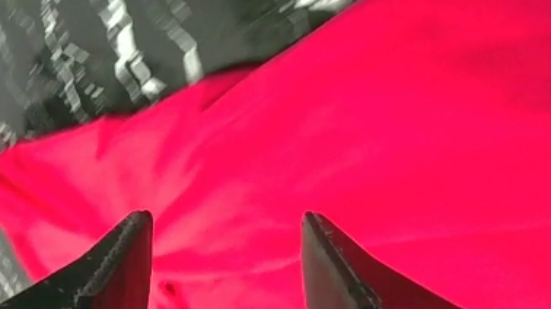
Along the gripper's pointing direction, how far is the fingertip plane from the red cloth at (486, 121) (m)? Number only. 0.049
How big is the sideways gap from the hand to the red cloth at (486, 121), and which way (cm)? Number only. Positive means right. 8.7
